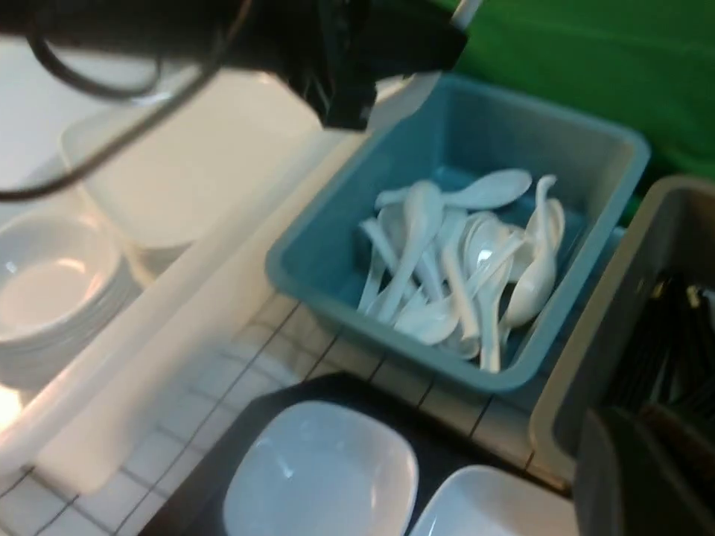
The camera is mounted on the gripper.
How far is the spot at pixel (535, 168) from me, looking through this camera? 65.9 cm
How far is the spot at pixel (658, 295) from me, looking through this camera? 58.8 cm
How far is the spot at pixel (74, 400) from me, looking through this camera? 41.0 cm
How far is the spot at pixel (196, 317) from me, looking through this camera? 52.5 cm
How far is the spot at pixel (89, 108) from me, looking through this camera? 77.7 cm
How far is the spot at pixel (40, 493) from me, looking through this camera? 51.5 cm
